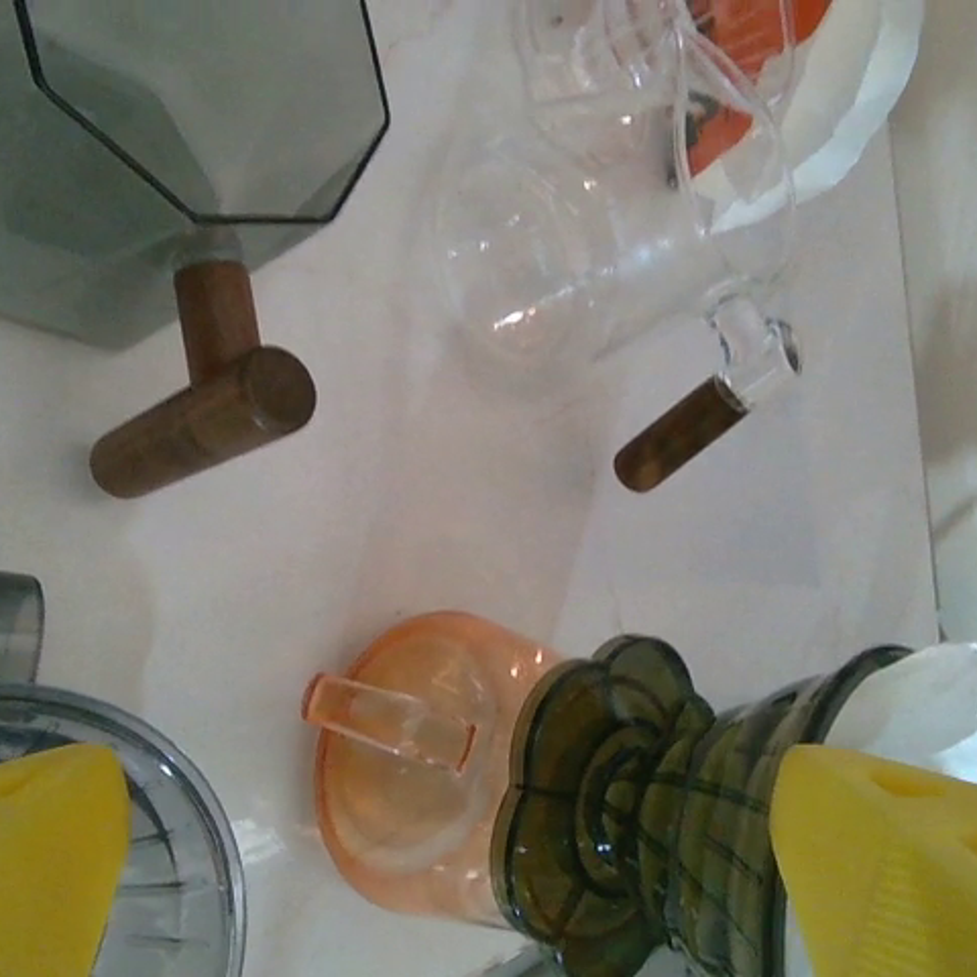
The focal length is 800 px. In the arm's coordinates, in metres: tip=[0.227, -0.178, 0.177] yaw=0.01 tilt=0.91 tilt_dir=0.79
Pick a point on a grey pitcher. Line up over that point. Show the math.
Grey pitcher: at (169, 839)
Going straight down, the gripper lands at: (42, 683)
Gap right in the picture ≈ 0.005 m
Gap up in the picture ≈ -0.026 m
Picture right, in the arm's axes = (cos(yaw), sin(yaw)) = (cos(0.01), sin(0.01)) = (1.000, 0.010)
Picture up, in the arm's axes = (-sin(yaw), cos(yaw)) = (-0.010, 1.000)
Move = gap right × picture right + gap up × picture up = 0.005 × (1.000, 0.010) + (-0.026) × (-0.010, 1.000) = (0.005, -0.026) m
Target = tip + move = (0.227, -0.178) + (0.005, -0.026) = (0.232, -0.204) m
Length of the move = √(0.005² + (-0.026)²) = 0.026 m
Lined up already (within 0.02 m)? 0.026 ≥ 0.02, so no
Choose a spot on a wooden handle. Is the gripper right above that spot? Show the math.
Wooden handle: at (216, 414)
Going straight down, the gripper lands at: (42, 683)
Gap right in the picture ≈ 0.008 m
Gap up in the picture ≈ 0.060 m
Picture right, in the arm's axes = (cos(yaw), sin(yaw)) = (cos(0.01), sin(0.01)) = (1.000, 0.010)
Picture up, in the arm's axes = (-sin(yaw), cos(yaw)) = (-0.010, 1.000)
Move = gap right × picture right + gap up × picture up = 0.008 × (1.000, 0.010) + 0.060 × (-0.010, 1.000) = (0.007, 0.060) m
Target = tip + move = (0.227, -0.178) + (0.007, 0.060) = (0.234, -0.118) m
Length of the move = √(0.007² + 0.060²) = 0.060 m
Lined up (within 0.02 m)? 0.060 ≥ 0.02, so no
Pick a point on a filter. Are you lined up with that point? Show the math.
Filter: at (939, 703)
Going straight down, the gripper lands at: (42, 683)
Gap right in the picture ≈ 0.126 m
Gap up in the picture ≈ -0.001 m
Picture right, in the arm's axes = (cos(yaw), sin(yaw)) = (cos(0.01), sin(0.01)) = (1.000, 0.010)
Picture up, in the arm's axes = (-sin(yaw), cos(yaw)) = (-0.010, 1.000)
Move = gap right × picture right + gap up × picture up = 0.126 × (1.000, 0.010) + (-0.001) × (-0.010, 1.000) = (0.126, 0.000) m
Target = tip + move = (0.227, -0.178) + (0.126, 0.000) = (0.353, -0.178) m
Length of the move = √(0.126² + 0.000²) = 0.126 m
Lined up (within 0.02 m)? 0.126 ≥ 0.02, so no
